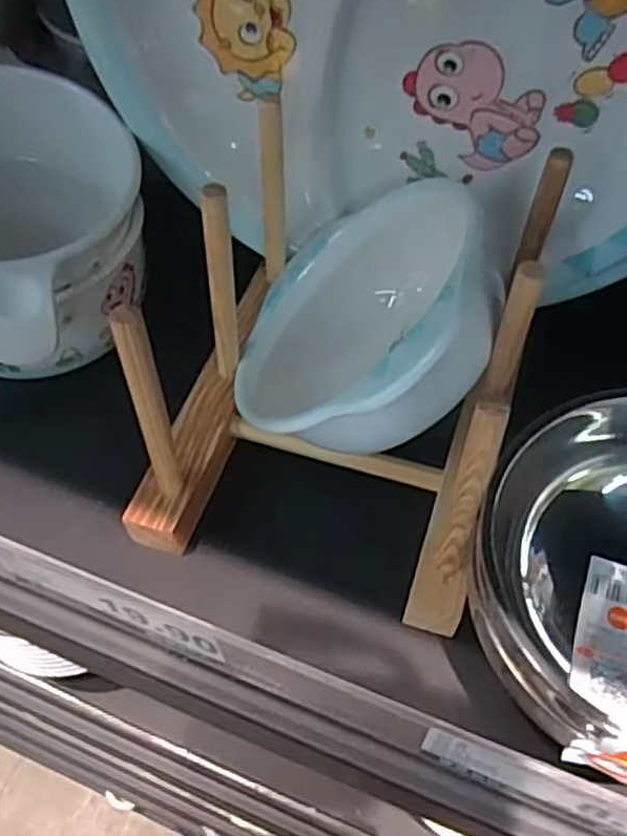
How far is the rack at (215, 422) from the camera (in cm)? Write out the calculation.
Edge pixels: (561, 148), (441, 637)
Physical span ≈ 18.6 cm
Apparent span = sqrt((561 - 441)^2 + (637 - 148)^2) = 504 px
Focal length ≈ 750 px
Distance from the camera = focal length * physical span / apparent span = 750 * 18.6 / 504 = 27.7 cm
